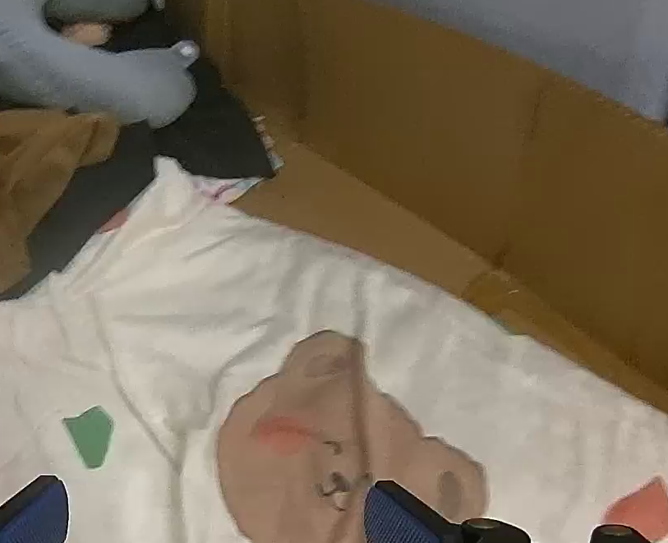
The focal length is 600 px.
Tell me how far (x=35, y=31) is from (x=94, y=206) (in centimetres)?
21.4

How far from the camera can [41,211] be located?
0.529 metres

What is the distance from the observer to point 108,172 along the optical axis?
563mm

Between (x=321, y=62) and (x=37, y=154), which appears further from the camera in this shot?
(x=321, y=62)

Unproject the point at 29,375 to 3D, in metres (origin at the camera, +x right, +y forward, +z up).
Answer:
(-0.266, 0.480, -0.088)

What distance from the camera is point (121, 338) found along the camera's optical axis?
515mm

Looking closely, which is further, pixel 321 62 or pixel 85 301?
pixel 321 62

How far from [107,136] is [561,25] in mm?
435

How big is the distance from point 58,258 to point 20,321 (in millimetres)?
75

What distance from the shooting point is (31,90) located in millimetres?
564

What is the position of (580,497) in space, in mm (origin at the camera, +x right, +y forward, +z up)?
(201, 429, -169)

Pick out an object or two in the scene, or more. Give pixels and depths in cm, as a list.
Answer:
- cream blanket [151,297]: 55.2 cm
- grey neck pillow [66,50]: 56.7 cm

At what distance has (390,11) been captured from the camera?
0.568 metres

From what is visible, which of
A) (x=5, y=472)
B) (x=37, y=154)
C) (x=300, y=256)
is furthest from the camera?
(x=300, y=256)

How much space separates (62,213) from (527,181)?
447mm

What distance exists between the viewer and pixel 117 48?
71.2cm

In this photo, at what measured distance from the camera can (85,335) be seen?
51.2 cm

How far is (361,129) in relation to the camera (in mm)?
689
